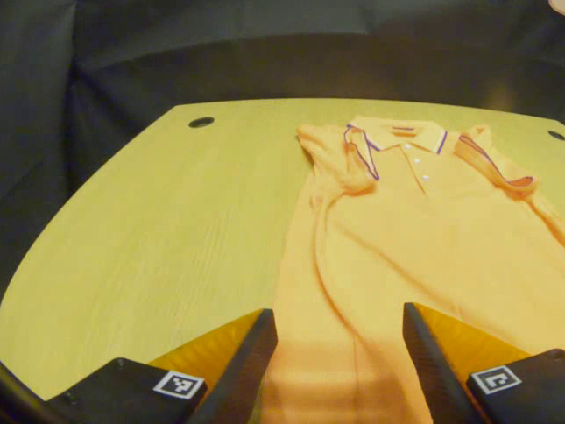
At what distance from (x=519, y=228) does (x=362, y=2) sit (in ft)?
1.958

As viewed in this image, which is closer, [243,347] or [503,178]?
[243,347]

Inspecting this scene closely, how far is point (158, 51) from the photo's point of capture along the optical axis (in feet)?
1.958

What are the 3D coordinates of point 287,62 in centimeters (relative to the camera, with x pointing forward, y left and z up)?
(57.8, 0.3, 39.8)

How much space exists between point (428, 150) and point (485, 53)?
1.336 ft

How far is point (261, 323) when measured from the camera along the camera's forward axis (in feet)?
0.431

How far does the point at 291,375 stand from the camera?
170 millimetres

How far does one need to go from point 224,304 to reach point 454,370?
19.1cm

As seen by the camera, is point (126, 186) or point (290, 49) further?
point (290, 49)

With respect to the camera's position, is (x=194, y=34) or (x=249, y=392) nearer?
(x=249, y=392)

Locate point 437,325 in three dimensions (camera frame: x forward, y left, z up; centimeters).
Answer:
(10.8, -7.0, -6.4)

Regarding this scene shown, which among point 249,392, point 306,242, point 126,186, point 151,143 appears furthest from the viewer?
point 151,143

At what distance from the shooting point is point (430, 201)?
30.2 centimetres

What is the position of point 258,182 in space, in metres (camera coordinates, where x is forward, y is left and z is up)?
(0.369, 0.032, 0.043)

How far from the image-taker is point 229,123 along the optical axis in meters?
0.549

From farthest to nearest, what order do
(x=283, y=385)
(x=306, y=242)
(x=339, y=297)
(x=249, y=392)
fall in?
(x=306, y=242) → (x=339, y=297) → (x=283, y=385) → (x=249, y=392)

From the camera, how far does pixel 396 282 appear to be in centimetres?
22.4

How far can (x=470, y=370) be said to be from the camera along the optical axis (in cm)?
6.8

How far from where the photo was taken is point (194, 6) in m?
0.497

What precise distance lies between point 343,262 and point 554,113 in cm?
85.9

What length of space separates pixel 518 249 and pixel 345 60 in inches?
22.40

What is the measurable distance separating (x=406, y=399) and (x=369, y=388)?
0.095ft

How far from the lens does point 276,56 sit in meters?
0.571
